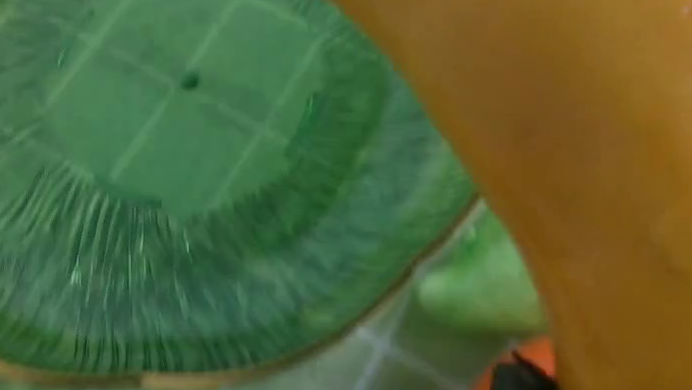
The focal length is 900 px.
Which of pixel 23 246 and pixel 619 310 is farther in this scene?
pixel 23 246

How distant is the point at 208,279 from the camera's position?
1.026ft

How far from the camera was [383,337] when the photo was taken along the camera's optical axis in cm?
31.6

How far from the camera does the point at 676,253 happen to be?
7.5cm

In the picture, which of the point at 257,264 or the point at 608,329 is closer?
the point at 608,329

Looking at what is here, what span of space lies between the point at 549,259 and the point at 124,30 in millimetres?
310

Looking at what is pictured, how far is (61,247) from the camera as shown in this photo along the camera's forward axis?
0.319 metres

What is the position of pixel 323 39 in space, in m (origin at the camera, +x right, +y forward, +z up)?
(-0.009, 0.362, 0.062)

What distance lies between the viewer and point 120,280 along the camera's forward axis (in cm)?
31.1

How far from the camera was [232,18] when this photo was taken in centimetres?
36.7

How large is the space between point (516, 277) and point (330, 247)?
0.069m

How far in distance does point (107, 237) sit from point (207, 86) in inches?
2.86

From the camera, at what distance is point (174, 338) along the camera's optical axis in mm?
292

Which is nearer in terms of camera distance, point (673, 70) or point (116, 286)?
point (673, 70)

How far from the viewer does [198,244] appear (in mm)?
322

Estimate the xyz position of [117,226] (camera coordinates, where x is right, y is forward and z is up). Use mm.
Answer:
(-83, 326, -11)

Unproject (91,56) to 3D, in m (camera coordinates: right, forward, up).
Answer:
(-0.102, 0.360, 0.056)

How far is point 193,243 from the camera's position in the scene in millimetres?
322

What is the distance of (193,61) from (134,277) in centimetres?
9.5
